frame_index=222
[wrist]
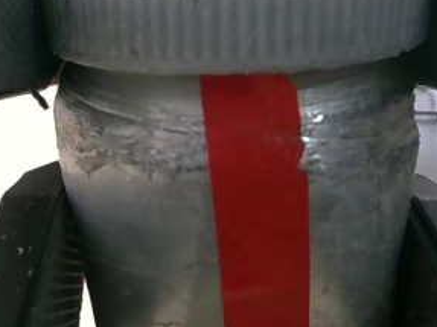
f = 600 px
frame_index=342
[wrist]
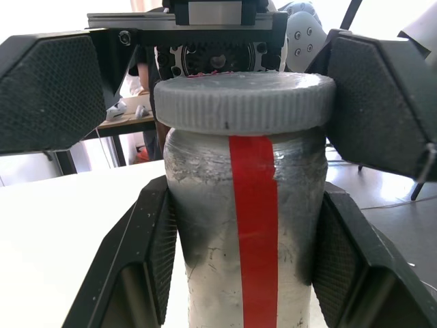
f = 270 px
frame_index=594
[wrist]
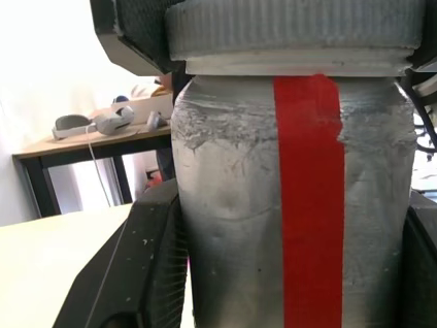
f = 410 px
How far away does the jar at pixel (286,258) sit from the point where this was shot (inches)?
Roughly 2.6 in from the viewpoint.
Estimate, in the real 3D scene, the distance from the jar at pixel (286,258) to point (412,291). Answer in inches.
Around 1.0 in.
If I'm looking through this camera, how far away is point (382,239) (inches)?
Somewhere near 2.7 in.
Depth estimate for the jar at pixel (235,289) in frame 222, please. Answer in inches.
Estimated at 2.7 in.
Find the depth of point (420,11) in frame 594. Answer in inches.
2.6 in.
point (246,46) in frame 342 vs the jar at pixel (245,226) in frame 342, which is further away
point (246,46) in frame 342
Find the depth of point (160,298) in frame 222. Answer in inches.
That's 2.9 in.
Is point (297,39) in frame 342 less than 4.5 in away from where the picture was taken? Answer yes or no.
no
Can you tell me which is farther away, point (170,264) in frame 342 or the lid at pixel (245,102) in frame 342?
point (170,264) in frame 342
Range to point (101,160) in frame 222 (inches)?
Approximately 2.7 in.
